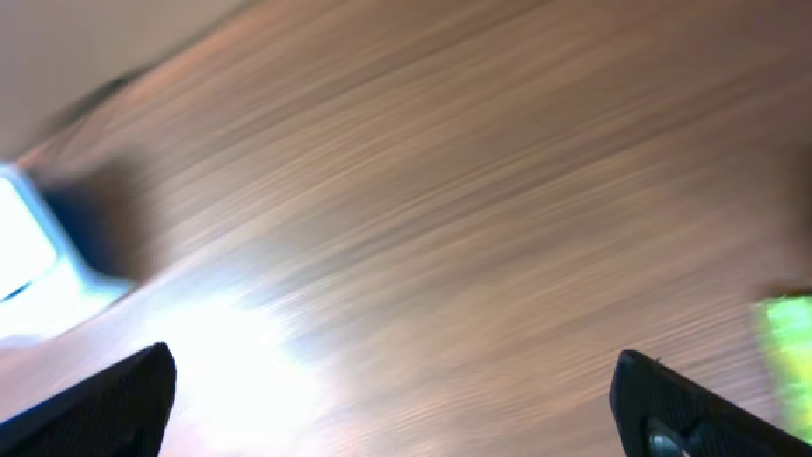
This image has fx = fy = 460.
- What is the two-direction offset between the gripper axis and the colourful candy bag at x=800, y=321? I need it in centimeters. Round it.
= right by 24; down by 10
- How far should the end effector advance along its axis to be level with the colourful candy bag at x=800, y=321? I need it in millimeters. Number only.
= 145
